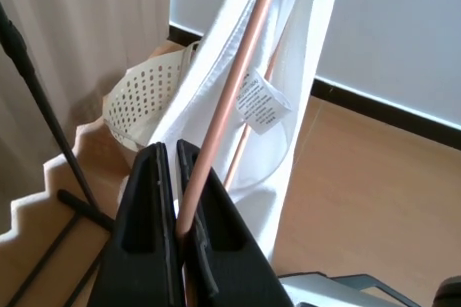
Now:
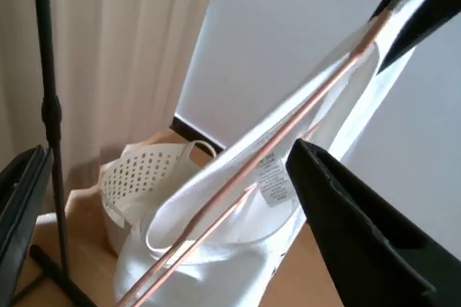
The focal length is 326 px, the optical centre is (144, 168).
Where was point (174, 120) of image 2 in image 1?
[171, 30]
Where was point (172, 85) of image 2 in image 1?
out of view
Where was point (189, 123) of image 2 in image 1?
[188, 29]
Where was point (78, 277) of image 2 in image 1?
[109, 209]
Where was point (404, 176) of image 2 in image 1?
[442, 19]
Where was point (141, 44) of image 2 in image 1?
out of view
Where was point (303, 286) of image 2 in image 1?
[337, 168]
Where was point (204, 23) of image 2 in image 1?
out of view
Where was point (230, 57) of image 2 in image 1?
out of view
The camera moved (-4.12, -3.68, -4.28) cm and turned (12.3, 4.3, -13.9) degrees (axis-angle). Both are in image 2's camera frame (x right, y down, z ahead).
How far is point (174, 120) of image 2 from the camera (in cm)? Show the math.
In image 1: (171, 30)
Lens distortion: small
Without the rotation = (171, 30) rotated by (-12.3, -4.3, 13.9) degrees = (168, 113)
Parallax in y = 113 - 120 = -7 px, too small to triangulate
Depth ≈ 175.0 cm
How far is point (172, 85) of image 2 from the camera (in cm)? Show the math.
In image 1: out of view, so can't triangulate
Depth ≈ 149.4 cm
